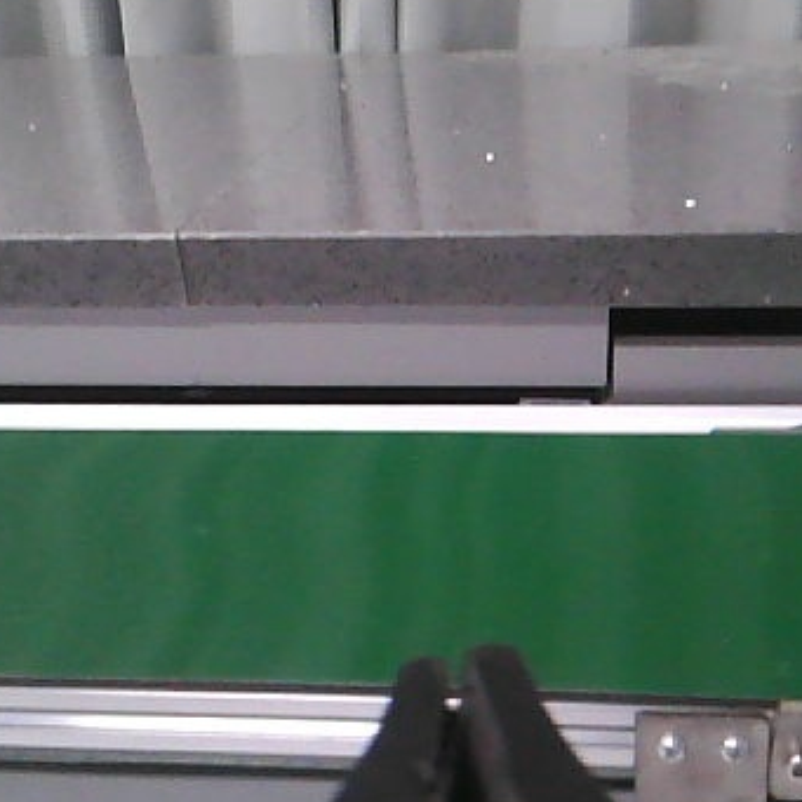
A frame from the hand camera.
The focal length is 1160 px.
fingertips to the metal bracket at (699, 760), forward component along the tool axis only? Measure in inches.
Approximately 6.0 in.
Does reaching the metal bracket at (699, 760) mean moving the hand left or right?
Right, as far as I can tell.
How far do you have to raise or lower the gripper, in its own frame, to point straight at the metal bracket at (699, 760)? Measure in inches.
It's 4.5 in down in the gripper's frame.
